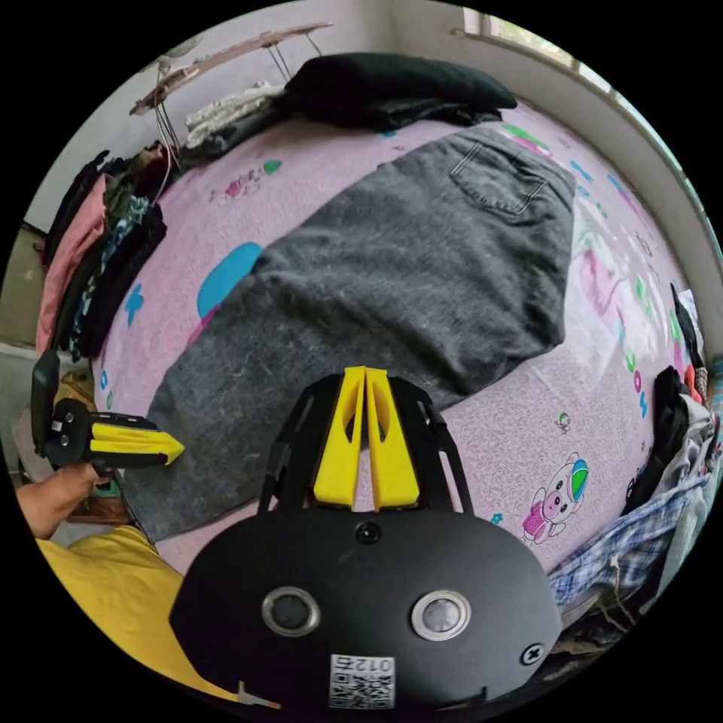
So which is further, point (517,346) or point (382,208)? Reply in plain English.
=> I think point (382,208).
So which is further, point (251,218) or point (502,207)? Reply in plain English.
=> I think point (251,218).
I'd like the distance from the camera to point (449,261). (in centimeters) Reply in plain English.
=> Roughly 16.6 cm.
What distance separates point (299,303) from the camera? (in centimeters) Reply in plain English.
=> Close to 17.2 cm.
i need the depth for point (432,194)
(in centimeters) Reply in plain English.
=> About 17.5 cm.
